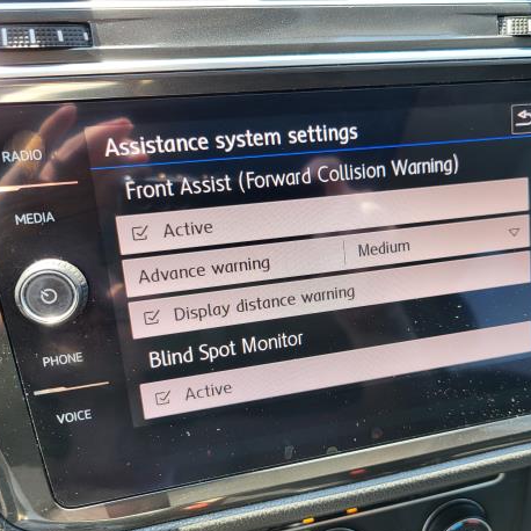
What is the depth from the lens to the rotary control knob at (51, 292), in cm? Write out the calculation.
Edge pixels: (14, 292), (88, 292)
True size across the line of sight ≈ 2.4 cm
Size in pixels = 88 - 14 = 74 px
Focal length ≈ 560 px
Depth = focal length · true size / size in pixels = 560 · 2.4 / 74 = 18.2 cm
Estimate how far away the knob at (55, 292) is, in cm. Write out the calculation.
Edge pixels: (14, 292), (88, 292)
True size across the line of sight ≈ 2.4 cm
Size in pixels = 88 - 14 = 74 px
Depth = focal length · true size / size in pixels = 560 · 2.4 / 74 = 18.2 cm
